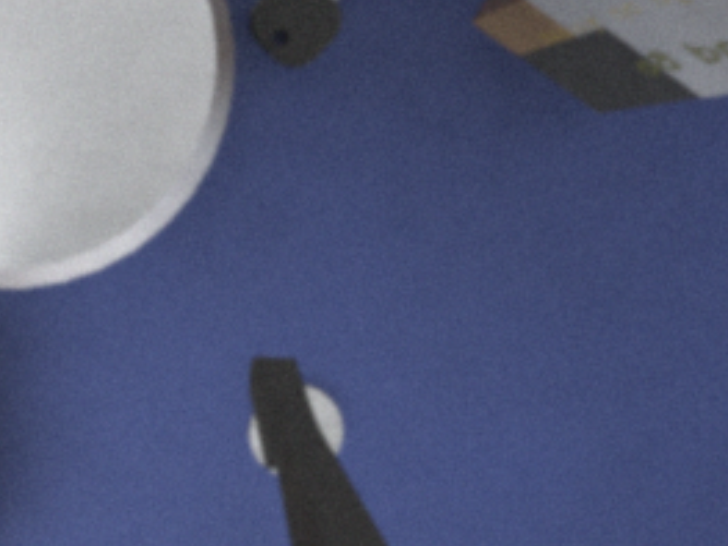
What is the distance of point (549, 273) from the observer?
0.19 metres

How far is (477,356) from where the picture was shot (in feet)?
0.62

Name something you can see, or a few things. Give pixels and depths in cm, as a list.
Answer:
- can (1, 56): 11.3 cm

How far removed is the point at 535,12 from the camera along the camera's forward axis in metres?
0.16

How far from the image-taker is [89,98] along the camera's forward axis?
0.390ft

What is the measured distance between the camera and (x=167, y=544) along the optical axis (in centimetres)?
16.9

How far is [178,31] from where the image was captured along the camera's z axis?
0.12m

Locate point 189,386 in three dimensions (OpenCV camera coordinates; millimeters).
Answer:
(-41, 27, 166)

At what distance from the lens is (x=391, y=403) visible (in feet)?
0.60

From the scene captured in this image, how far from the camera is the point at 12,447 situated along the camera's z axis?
0.15 m
